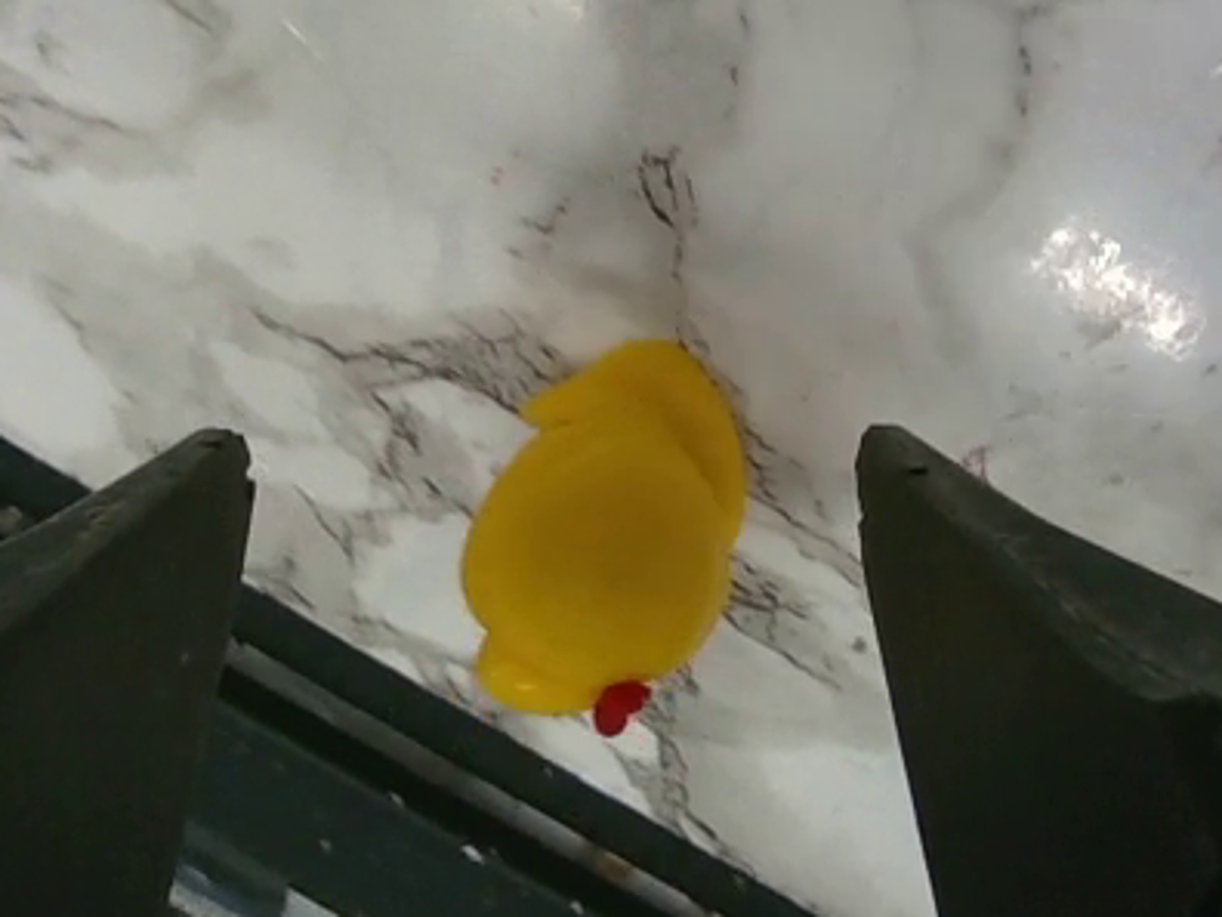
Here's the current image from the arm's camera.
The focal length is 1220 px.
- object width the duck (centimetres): 4
